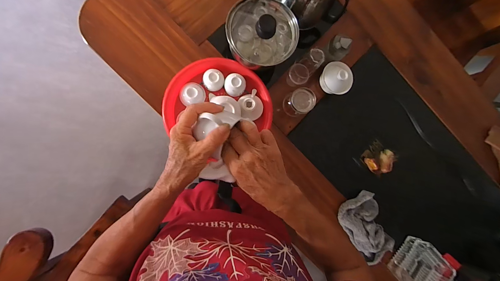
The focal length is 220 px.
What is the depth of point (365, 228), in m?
0.552
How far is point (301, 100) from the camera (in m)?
0.529
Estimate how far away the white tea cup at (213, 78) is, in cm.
53.5
